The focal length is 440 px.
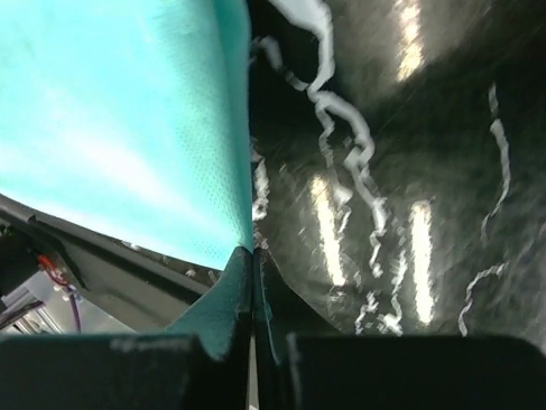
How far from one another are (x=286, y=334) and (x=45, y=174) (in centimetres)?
20.4

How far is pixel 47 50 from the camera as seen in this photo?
0.635ft

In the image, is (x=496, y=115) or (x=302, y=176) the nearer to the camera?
(x=496, y=115)

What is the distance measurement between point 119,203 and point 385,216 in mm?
117

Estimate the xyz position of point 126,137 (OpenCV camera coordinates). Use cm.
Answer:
(-6.1, -2.8, 18.0)

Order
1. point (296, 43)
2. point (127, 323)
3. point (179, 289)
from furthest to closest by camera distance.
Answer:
point (127, 323), point (179, 289), point (296, 43)

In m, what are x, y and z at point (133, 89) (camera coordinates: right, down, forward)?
(-0.054, -0.045, 0.167)

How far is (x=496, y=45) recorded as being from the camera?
105 millimetres

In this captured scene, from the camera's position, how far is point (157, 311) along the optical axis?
0.397m

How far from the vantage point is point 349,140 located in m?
0.149

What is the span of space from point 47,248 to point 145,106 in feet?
1.269

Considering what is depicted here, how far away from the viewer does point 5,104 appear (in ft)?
0.765

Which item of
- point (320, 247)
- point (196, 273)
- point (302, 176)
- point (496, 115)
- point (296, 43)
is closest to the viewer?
point (496, 115)

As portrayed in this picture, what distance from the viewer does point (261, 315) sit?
89 mm

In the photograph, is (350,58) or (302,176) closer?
(350,58)

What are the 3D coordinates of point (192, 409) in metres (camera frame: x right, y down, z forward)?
(-0.007, 0.018, 0.038)

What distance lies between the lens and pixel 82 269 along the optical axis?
1.552ft

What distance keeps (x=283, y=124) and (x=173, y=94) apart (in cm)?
4.1

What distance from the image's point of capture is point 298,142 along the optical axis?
0.537ft

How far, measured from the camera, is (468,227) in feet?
0.466

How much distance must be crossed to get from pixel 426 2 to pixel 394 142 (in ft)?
0.142

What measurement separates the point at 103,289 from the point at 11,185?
9.00 inches

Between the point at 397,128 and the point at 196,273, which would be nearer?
the point at 397,128
